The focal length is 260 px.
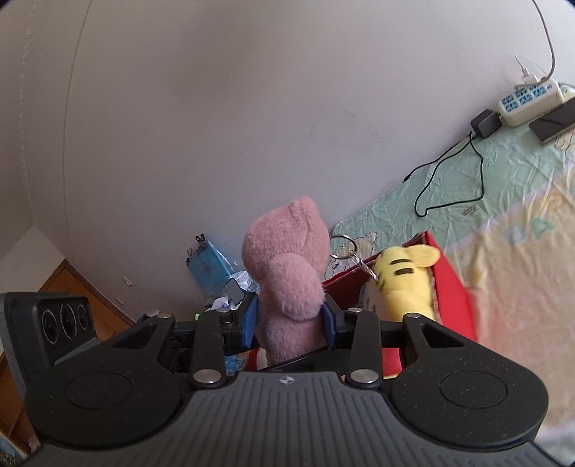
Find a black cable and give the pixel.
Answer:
(449, 172)

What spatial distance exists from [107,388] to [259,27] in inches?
27.42

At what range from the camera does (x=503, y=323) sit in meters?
0.219

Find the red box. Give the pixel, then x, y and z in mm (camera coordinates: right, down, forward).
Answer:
(449,287), at (164, 57, 231)

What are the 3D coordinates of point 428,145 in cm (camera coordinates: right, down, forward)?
(34.6, -21.3, 56.8)

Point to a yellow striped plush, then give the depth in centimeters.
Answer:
(403, 284), 20.3 centimeters

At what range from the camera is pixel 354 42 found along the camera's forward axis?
0.475 m

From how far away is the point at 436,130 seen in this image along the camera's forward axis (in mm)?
539

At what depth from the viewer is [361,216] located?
0.710 m

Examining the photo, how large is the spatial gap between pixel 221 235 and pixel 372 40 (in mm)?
812

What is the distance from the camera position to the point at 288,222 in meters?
0.149

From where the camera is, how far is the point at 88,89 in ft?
2.360

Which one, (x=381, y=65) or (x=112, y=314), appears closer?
(x=381, y=65)

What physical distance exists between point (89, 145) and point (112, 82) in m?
0.378

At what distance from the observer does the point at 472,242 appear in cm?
34.0

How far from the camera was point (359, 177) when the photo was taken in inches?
27.09

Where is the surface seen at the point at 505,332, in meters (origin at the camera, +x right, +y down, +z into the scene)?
(0.245, 0.113, 0.209)

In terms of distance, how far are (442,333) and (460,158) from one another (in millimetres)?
569

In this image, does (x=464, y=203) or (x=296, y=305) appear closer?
(x=296, y=305)

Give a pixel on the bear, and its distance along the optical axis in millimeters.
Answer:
[288, 259], 133 millimeters

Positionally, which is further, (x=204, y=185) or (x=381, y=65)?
(x=204, y=185)
